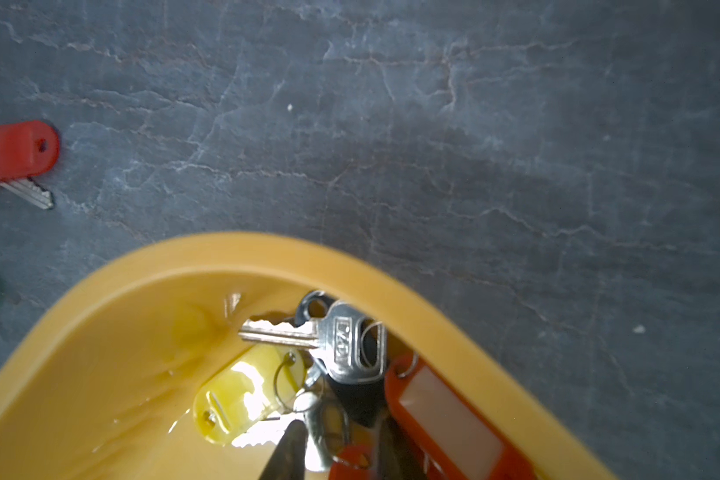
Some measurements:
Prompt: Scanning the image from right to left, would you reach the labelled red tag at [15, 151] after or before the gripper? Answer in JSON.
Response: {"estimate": "after"}

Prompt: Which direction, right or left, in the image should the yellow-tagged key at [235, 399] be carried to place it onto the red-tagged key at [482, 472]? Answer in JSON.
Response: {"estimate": "right"}

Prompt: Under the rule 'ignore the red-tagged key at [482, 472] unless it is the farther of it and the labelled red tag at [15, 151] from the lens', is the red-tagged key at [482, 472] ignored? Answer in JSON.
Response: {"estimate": "yes"}

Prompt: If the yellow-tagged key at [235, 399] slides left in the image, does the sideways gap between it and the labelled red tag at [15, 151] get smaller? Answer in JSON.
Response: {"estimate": "yes"}

